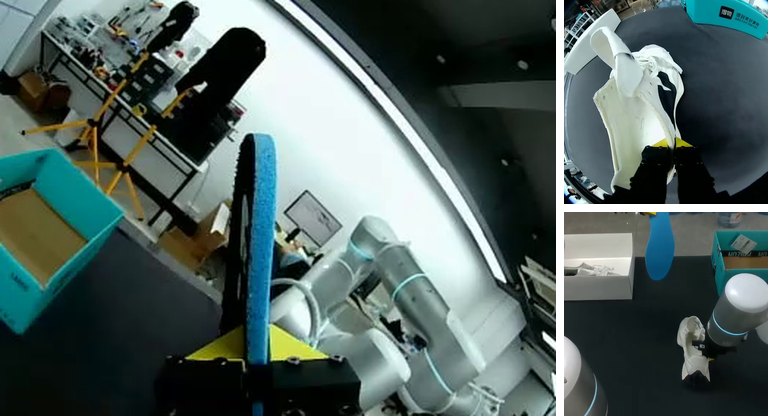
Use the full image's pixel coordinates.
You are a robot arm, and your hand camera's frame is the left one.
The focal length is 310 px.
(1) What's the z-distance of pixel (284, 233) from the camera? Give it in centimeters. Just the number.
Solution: 321.8
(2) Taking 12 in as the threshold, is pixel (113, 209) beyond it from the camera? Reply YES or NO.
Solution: YES
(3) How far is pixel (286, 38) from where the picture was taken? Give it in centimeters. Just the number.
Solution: 299.0
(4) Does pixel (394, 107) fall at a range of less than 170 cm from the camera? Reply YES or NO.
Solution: NO
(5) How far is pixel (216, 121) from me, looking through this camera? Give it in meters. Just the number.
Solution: 2.654
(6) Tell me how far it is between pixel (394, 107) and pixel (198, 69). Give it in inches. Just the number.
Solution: 78.6
